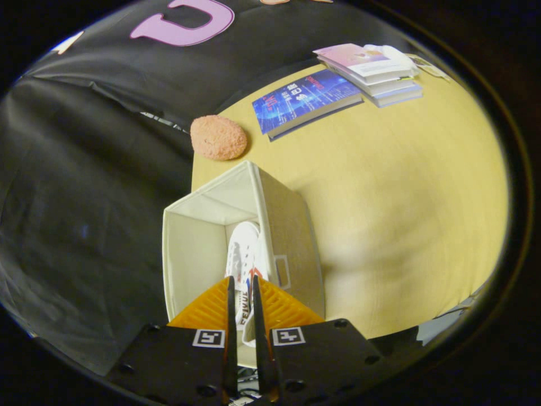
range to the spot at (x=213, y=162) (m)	0.522
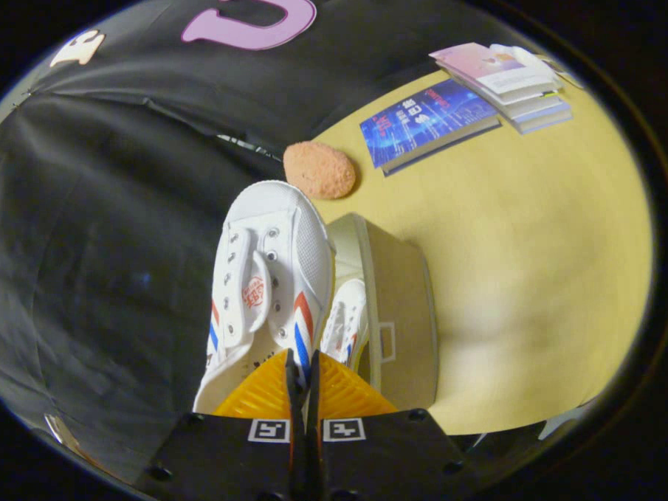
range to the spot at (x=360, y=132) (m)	0.531
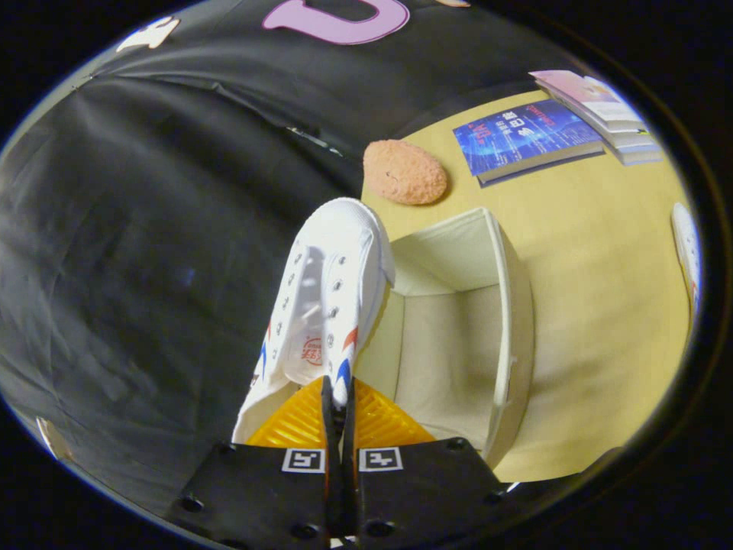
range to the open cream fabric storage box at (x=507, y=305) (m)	0.127
